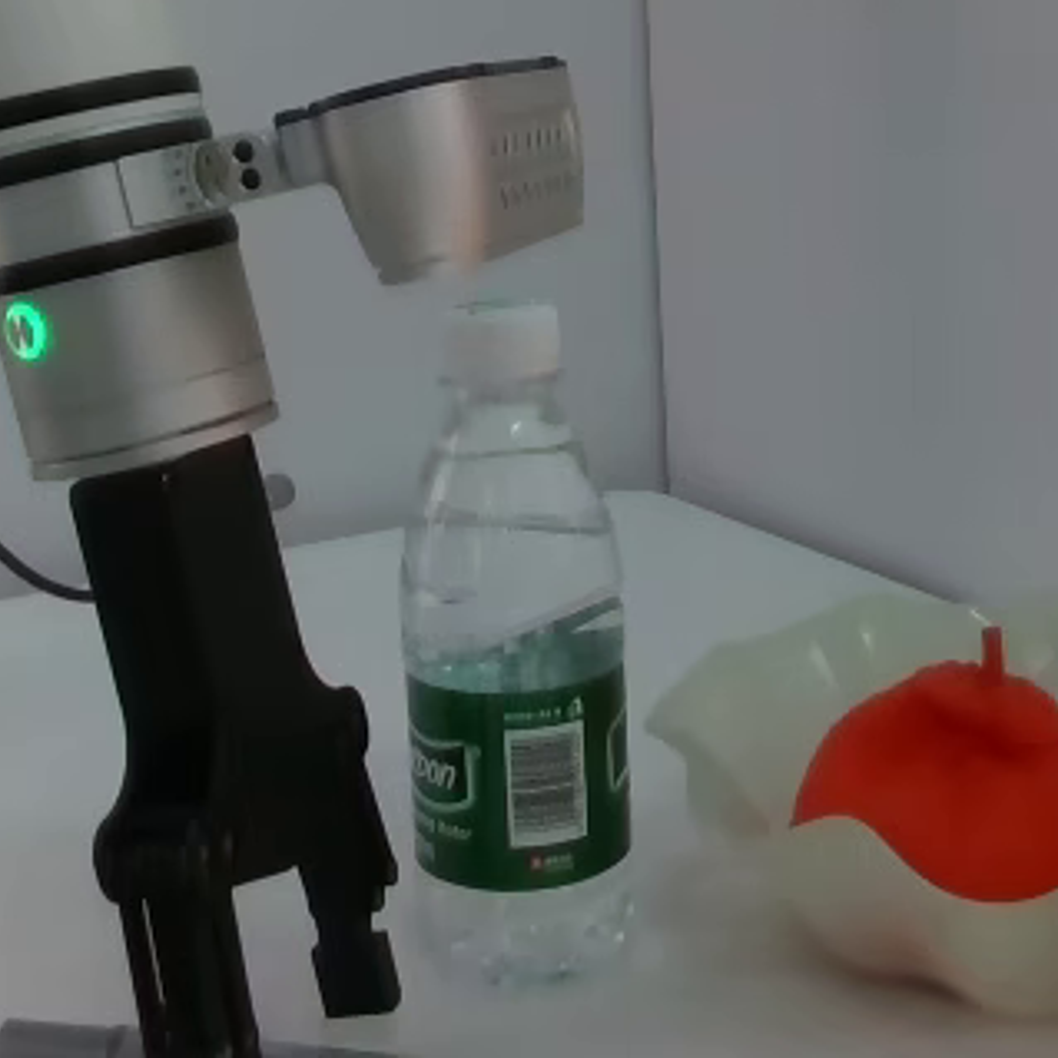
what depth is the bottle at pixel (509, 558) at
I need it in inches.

20.7 in

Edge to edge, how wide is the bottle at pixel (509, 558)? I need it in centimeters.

5.7 cm

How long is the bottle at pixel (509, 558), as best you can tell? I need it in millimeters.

180 mm

